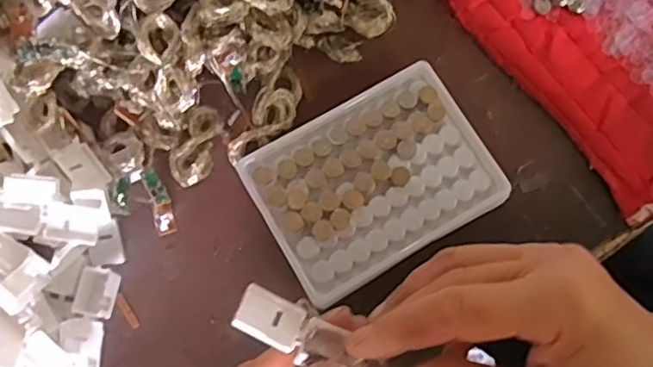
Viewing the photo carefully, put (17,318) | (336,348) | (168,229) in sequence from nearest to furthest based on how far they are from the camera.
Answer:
(336,348) → (17,318) → (168,229)

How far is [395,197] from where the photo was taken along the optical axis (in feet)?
1.159

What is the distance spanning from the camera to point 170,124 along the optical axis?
35.9cm

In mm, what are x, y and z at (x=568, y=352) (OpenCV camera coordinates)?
(91, 64, 235)

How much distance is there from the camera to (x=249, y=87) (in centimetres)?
37.8

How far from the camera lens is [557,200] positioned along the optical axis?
37.5 centimetres

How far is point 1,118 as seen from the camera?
0.311 m

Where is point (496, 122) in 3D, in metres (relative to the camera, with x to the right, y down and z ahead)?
(0.106, -0.038, 0.387)

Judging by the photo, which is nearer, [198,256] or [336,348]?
[336,348]

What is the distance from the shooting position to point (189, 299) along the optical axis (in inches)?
14.11

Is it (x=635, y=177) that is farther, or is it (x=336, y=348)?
(x=635, y=177)

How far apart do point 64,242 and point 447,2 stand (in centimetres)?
27.2

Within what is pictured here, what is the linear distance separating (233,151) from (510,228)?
17.1cm

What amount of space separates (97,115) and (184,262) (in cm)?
10.5

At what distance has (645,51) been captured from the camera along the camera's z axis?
0.394 metres

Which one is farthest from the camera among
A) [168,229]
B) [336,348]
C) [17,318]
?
[168,229]

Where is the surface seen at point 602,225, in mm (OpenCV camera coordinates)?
(165, 25, 371)

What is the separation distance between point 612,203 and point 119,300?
29.8 centimetres

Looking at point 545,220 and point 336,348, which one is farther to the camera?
point 545,220

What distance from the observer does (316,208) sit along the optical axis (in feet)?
1.143

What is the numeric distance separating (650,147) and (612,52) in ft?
0.213

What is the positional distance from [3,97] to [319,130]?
167 millimetres

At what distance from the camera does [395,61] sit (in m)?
0.392
